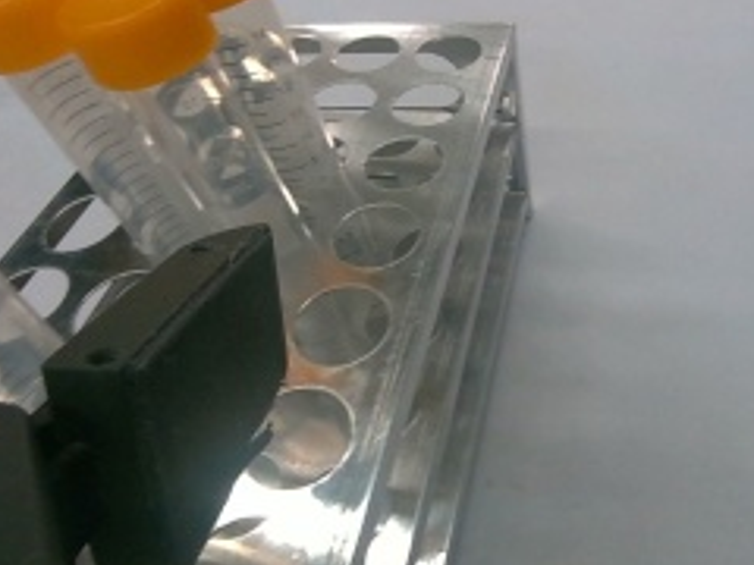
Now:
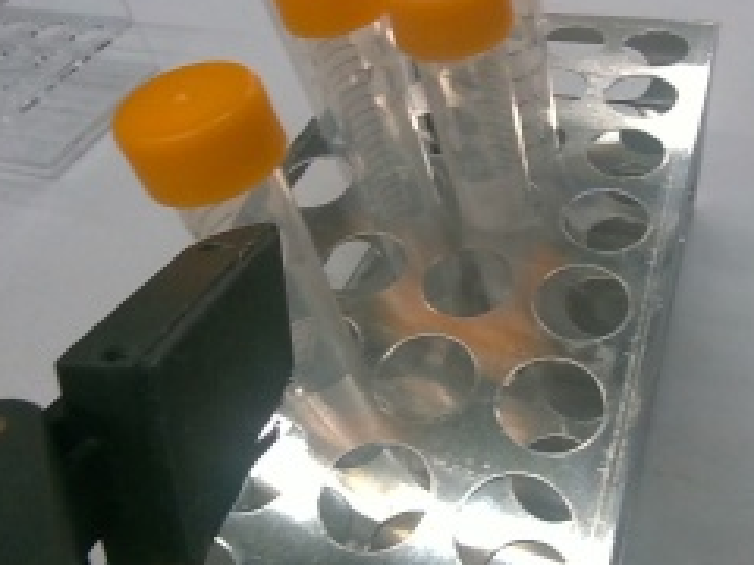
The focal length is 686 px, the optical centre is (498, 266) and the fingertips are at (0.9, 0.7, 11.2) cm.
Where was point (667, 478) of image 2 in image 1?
[498, 488]
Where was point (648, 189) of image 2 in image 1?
[423, 200]
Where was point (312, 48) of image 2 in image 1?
[23, 85]
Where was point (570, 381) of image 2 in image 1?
[332, 408]
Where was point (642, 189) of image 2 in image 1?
[416, 201]
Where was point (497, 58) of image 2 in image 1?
[222, 79]
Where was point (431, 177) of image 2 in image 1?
[200, 208]
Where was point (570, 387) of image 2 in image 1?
[335, 414]
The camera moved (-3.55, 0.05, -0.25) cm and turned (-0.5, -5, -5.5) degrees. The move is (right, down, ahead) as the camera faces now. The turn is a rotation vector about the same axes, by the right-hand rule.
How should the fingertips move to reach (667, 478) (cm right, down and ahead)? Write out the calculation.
Match in image 1: (498, 488)
Lens distortion: small
Without the rotation = (498, 488) rotated by (0.5, 5, 5.5) degrees = (537, 484)
Shift in x = 537 − 667 = -130 px
Pixels from centre = 537 − 498 = 39 px
Depth = (focal length × move right − pixels from centre × move ahead) / shift = (686 × (-3.55) − 39 × (-0.25)) / (-130) = (-2435.3 − (-9.75)) / (-130) = -2425.55 / (-130) = 18.7 cm
Right of the camera = (x − centre x) × depth / focal length = (667 − 498) × 18.7 / 686 = 4.6 cm
Down from the camera = (y − centre y) × depth / focal length = (478 − 266) × 18.7 / 686 = 5.8 cm
Offset = (right, down, depth) − fingertips = (4.6, 5.8, 18.7) − (0.9, 0.7, 11.2) = (3.7, 5.1, 7.5) cm
Between the fingers? no
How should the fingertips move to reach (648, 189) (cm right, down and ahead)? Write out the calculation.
Match in image 1: (423, 200)
Lens distortion: small
Without the rotation = (423, 200) rotated by (0.5, 5, 5.5) degrees = (490, 190)
Shift in x = 490 − 648 = -158 px
Pixels from centre = 490 − 498 = -8 px
Depth = (focal length × move right − pixels from centre × move ahead) / shift = (686 × (-3.55) − (-8) × (-0.25)) / (-158) = (-2435.3 − 2) / (-158) = -2437.3 / (-158) = 15.4 cm
Right of the camera = (x − centre x) × depth / focal length = (648 − 498) × 15.4 / 686 = 3.4 cm
Down from the camera = (y − centre y) × depth / focal length = (189 − 266) × 15.4 / 686 = -1.7 cm
Offset = (right, down, depth) − fingertips = (3.4, -1.7, 15.4) − (0.9, 0.7, 11.2) = (2.5, -2.4, 4.2) cm
Between the fingers? no
